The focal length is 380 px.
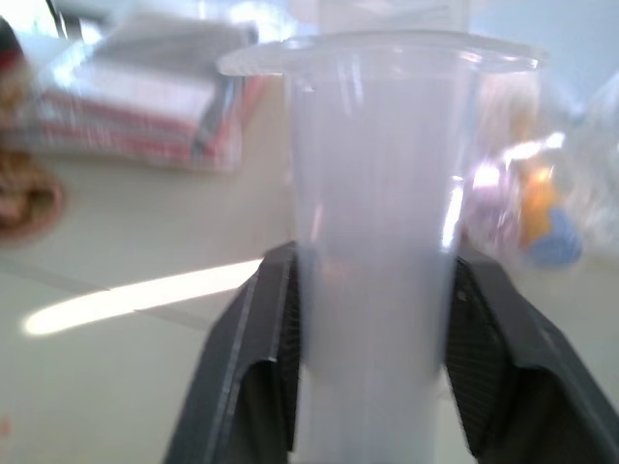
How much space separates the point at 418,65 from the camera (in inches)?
2.71

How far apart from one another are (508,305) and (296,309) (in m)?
0.040

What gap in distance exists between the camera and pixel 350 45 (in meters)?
0.069

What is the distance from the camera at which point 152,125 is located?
36.9 centimetres

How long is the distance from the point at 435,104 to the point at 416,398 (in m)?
0.062

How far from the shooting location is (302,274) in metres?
0.082

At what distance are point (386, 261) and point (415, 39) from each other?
4.1cm

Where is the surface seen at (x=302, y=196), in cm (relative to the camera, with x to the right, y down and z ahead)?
(-0.1, -0.7, 7.9)

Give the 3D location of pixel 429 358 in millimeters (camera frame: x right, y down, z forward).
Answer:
(27, 27, 82)

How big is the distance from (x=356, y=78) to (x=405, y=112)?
0.011 metres

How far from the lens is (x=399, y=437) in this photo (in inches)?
3.37

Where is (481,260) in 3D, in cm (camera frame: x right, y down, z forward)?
(3.6, 0.6, 7.7)

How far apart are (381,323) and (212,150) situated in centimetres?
32.0

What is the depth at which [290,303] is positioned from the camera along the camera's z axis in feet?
0.248

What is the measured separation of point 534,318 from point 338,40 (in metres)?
0.060

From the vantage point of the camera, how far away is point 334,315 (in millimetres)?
79

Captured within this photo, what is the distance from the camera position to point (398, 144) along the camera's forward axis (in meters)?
0.072

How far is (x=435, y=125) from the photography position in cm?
7.2
